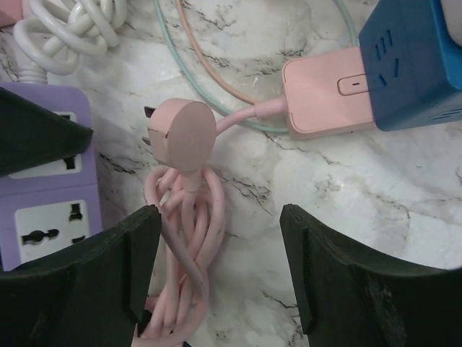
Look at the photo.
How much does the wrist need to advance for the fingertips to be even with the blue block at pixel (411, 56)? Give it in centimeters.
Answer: 3.1 centimeters
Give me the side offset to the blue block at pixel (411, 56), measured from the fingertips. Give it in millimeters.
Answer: Right by 80 millimeters
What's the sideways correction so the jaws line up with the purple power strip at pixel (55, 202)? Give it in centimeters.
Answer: Left by 9.0 centimeters
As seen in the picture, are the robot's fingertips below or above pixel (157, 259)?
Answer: Above
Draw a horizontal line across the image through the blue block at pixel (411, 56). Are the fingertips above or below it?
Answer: Below
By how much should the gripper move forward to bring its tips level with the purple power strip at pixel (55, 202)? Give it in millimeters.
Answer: 6 millimeters
